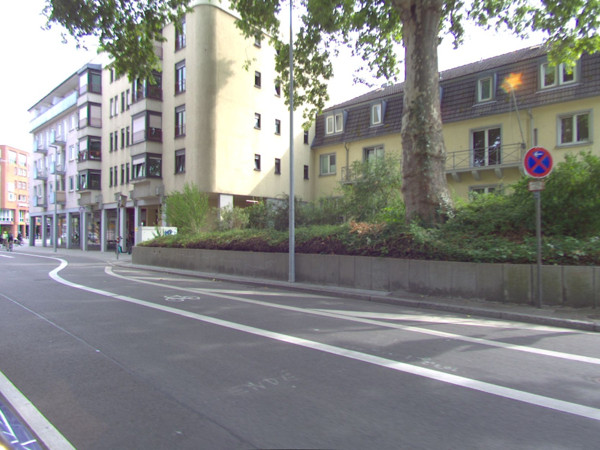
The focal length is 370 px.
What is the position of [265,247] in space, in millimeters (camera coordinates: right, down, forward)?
(-1136, 731, 12351)

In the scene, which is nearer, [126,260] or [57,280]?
[57,280]

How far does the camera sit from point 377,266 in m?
9.38

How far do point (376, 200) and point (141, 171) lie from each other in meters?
16.6

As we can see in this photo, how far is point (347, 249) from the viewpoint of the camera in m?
10.2

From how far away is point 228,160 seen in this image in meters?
22.3

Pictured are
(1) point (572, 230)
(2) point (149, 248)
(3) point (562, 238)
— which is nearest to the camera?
(3) point (562, 238)

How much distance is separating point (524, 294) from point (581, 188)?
3.01 metres

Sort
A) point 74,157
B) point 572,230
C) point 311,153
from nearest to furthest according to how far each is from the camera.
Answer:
point 572,230, point 311,153, point 74,157

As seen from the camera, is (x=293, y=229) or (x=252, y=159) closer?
(x=293, y=229)

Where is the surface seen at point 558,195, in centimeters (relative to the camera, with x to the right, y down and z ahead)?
(569, -64, 831)

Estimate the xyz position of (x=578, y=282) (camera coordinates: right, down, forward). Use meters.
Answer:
(5.23, 1.05, 7.13)

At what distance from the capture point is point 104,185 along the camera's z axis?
2951 centimetres

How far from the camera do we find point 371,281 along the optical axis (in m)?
9.51

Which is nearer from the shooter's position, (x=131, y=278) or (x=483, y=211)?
(x=483, y=211)

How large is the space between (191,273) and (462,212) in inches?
379

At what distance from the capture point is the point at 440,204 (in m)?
9.89

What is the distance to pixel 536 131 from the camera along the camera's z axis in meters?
19.6

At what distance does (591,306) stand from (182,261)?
13115 millimetres

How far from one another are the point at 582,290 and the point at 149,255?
51.5 feet

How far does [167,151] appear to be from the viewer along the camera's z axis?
77.0ft

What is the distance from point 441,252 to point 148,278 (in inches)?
388

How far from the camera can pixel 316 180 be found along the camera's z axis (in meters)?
29.0
